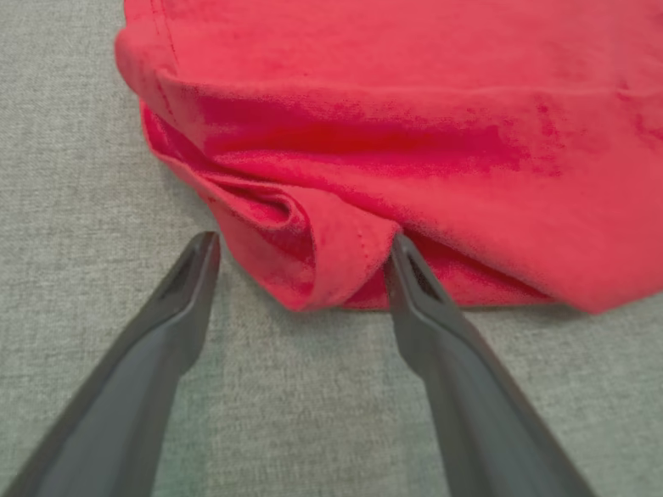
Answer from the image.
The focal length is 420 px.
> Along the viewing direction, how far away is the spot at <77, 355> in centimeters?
9.8 centimeters
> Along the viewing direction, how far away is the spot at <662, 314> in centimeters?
13.1 centimeters
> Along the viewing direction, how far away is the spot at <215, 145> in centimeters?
10.7 centimeters
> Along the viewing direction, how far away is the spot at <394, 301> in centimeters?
9.6 centimeters
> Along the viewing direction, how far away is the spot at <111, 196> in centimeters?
12.1 centimeters
